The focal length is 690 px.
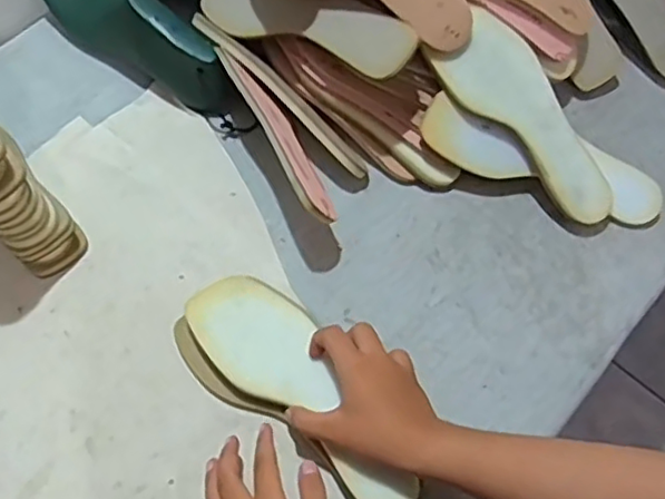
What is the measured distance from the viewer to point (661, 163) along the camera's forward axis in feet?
2.30

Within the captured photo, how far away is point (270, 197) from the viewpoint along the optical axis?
0.69 m

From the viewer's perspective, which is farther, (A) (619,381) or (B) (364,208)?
(A) (619,381)

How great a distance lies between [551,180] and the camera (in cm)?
65.1

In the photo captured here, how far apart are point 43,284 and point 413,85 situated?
390 millimetres

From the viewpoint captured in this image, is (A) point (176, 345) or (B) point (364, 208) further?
(B) point (364, 208)

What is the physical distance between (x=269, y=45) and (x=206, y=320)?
0.28m

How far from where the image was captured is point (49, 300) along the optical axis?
0.63 meters

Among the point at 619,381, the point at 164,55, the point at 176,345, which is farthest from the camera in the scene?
the point at 619,381

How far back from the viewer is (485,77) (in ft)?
2.10

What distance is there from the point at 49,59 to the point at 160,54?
0.495 ft

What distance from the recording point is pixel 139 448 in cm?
57.3

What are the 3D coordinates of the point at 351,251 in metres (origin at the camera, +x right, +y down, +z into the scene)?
(0.018, 0.001, 0.659)

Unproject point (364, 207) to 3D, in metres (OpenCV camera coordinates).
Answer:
(0.032, -0.042, 0.680)

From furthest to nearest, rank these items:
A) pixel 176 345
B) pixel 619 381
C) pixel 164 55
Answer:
1. pixel 619 381
2. pixel 164 55
3. pixel 176 345

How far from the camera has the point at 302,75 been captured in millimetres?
681

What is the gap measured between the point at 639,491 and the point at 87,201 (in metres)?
0.53

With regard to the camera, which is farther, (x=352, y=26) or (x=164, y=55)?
(x=164, y=55)

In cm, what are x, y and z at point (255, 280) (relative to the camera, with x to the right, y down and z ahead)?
(-6.8, 2.6, 60.9)

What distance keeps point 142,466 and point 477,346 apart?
0.30m

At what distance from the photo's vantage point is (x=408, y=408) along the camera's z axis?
51.3 centimetres

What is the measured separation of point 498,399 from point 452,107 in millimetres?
269

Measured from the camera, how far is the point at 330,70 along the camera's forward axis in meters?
0.66
